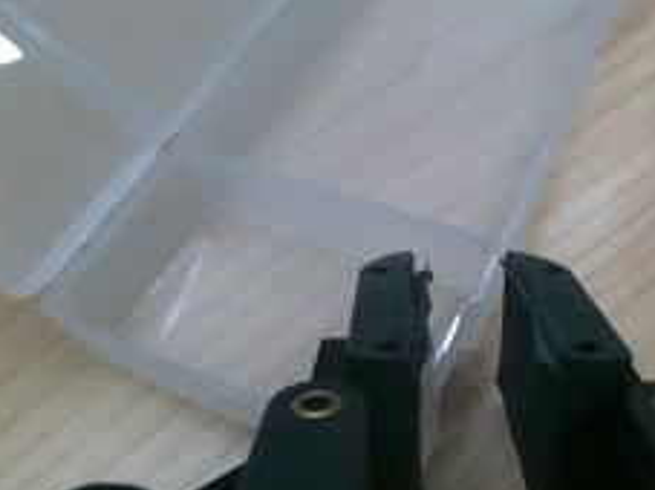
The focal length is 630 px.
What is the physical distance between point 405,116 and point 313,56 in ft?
0.111

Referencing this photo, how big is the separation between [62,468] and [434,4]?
0.486ft

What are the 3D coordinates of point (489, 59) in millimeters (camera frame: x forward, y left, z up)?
(163, -43, 49)

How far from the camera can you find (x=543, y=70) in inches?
6.20

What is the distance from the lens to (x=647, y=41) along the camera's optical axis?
0.159 meters

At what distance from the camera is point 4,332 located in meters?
0.136

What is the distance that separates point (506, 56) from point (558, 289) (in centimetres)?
9.9

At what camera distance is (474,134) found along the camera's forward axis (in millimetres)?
149

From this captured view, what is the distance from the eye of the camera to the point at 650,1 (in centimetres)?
16.7

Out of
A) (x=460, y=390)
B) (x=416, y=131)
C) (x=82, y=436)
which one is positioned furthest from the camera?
(x=416, y=131)

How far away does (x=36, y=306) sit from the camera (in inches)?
5.37

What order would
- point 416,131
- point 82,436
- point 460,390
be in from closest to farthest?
point 460,390 → point 82,436 → point 416,131

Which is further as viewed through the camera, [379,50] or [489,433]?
[379,50]

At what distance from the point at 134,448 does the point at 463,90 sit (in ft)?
0.364

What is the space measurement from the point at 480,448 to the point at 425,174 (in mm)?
64

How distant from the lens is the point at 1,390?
129 mm

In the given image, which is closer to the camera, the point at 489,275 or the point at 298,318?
the point at 489,275

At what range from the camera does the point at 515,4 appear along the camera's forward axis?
174 mm

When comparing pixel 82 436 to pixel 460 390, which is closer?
pixel 460 390

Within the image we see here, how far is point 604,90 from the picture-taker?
0.151 meters

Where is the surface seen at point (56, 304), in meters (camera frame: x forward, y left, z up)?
(0.133, 0.054, -0.012)

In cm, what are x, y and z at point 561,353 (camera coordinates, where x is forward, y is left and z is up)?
(6.9, -2.7, -1.2)

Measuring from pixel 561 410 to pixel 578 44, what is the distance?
124 mm
